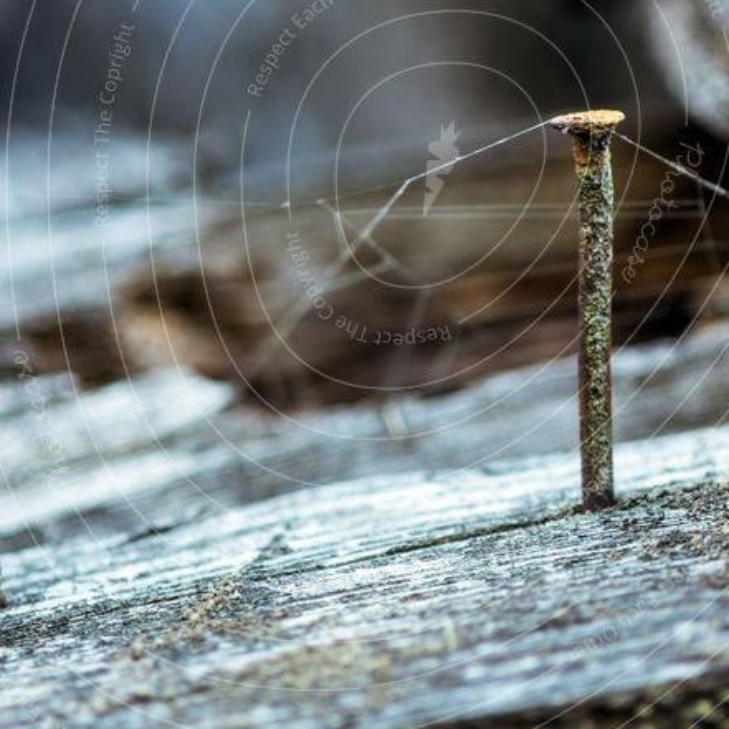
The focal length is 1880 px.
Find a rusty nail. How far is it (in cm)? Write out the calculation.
Position in the image: (592, 296)
Endpoints: (592, 111), (595, 508)
Apparent size = √((595 − 592)² + (508 − 111)²) = 397 px
Real size ≈ 5.0 cm
Distance from the camera = focal length × real size / apparent size = 1880 × 5.0 / 397 = 23.7 cm
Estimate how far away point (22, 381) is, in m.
0.30
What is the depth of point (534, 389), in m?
0.29
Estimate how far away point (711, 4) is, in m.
0.30
